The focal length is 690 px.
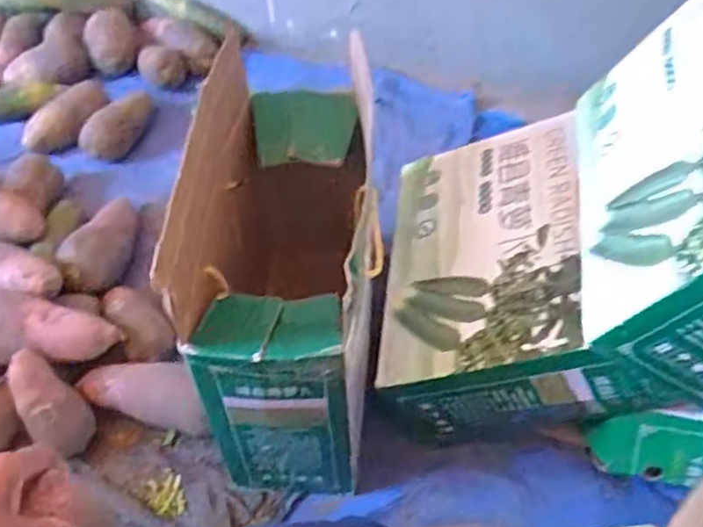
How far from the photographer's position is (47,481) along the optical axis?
510 mm

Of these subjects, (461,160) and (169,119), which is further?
(169,119)

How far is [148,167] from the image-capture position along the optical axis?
1.092 m

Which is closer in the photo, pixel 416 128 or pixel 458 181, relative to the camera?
pixel 458 181

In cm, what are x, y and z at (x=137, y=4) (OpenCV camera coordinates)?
(-37.8, -45.7, 122.2)

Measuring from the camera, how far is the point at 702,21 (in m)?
0.603

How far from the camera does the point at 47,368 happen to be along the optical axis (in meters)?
0.738

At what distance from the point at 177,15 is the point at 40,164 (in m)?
0.377

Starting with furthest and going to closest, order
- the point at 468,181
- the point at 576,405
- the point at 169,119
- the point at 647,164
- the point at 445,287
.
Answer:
the point at 169,119
the point at 468,181
the point at 445,287
the point at 576,405
the point at 647,164

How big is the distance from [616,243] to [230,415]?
1.184 ft

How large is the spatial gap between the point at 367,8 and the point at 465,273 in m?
0.709

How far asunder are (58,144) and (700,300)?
39.00 inches

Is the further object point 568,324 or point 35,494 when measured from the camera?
point 568,324

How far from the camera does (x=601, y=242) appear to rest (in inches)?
22.37

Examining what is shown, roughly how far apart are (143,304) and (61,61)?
604 mm

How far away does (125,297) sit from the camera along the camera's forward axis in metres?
0.857

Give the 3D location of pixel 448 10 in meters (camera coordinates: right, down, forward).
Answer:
(0.172, -0.449, 1.226)

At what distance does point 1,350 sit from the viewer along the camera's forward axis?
75.8 centimetres

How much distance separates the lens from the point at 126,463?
77.2 centimetres

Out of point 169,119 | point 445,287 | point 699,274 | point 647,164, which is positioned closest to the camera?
point 699,274

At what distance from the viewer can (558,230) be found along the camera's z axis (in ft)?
2.308

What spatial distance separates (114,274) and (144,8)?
0.577 metres

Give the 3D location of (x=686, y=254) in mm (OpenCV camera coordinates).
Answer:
(231, -6, 478)
